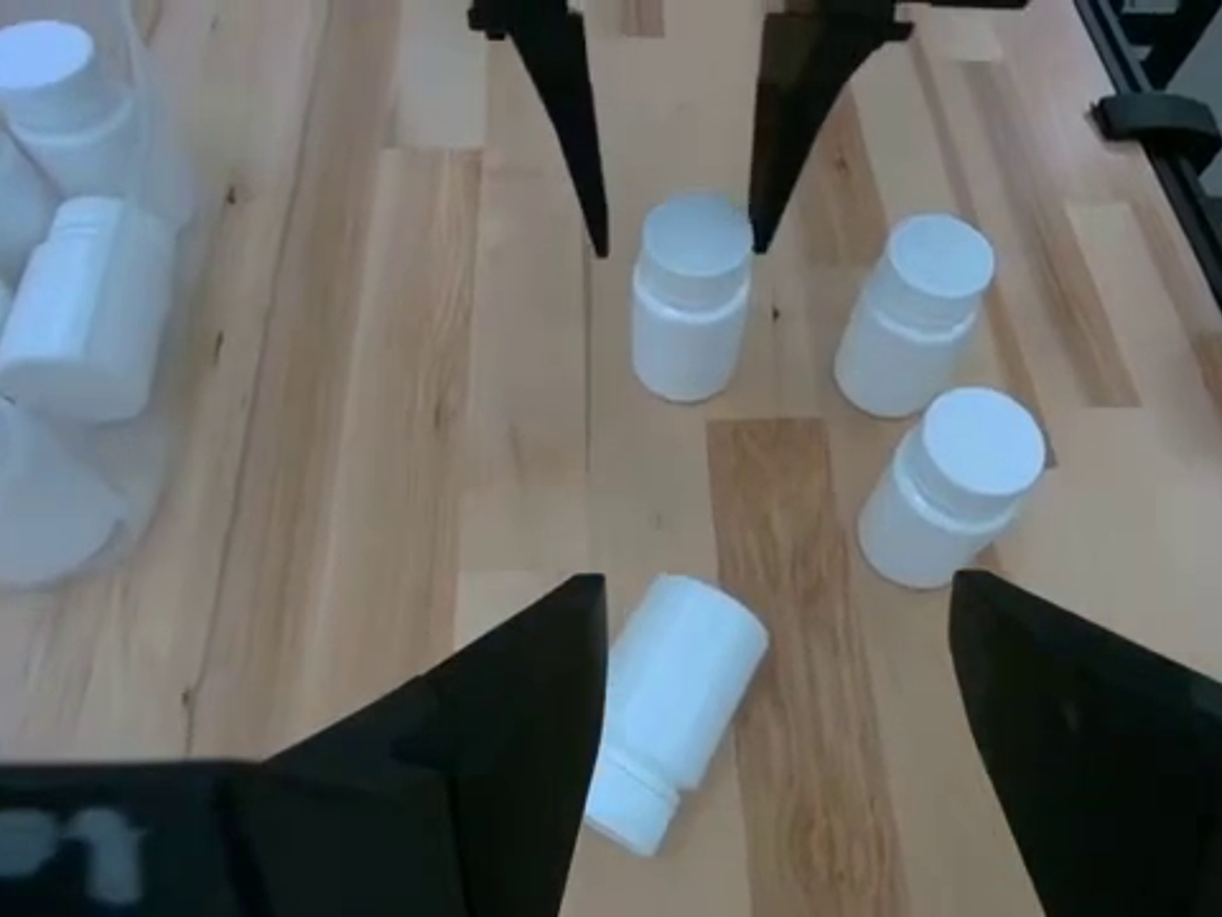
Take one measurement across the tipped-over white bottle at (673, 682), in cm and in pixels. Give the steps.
True span ~ 7.0 cm
Endpoints: (599, 832), (718, 593)
Span in pixels = sqrt((718 - 599)**2 + (832 - 593)**2) = 267 px
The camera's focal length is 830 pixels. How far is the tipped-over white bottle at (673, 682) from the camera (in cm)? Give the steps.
Depth = focal length * true span / span in pixels = 830 * 7.0 / 267 = 21.8 cm
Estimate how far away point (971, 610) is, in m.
0.099
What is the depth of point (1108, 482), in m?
0.312
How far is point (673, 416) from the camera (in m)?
0.309
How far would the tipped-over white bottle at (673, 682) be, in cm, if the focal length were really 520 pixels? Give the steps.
Depth = focal length * true span / span in pixels = 520 * 7.0 / 267 = 13.6 cm
